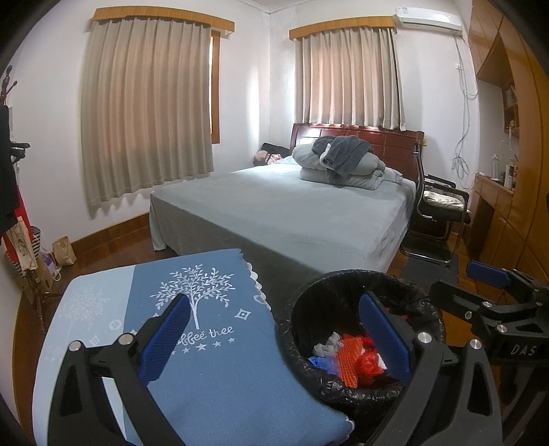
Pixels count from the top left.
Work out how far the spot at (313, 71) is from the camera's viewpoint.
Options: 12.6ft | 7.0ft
7.0ft
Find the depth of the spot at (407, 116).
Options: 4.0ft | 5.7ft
5.7ft
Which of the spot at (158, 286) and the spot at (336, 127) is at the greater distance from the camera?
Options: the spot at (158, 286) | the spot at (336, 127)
the spot at (336, 127)
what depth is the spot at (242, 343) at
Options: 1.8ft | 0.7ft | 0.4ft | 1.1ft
1.1ft
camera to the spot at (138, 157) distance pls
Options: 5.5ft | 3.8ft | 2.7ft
5.5ft
